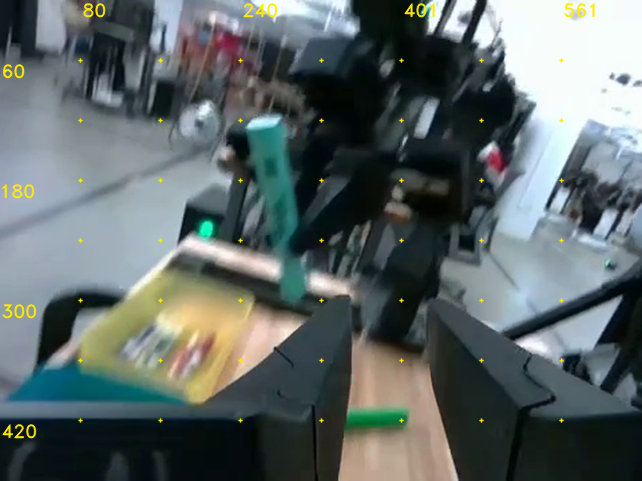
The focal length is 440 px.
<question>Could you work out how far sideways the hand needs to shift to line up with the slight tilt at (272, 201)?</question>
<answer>0.062m to the left</answer>
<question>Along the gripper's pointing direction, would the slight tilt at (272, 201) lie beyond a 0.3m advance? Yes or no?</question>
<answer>No</answer>
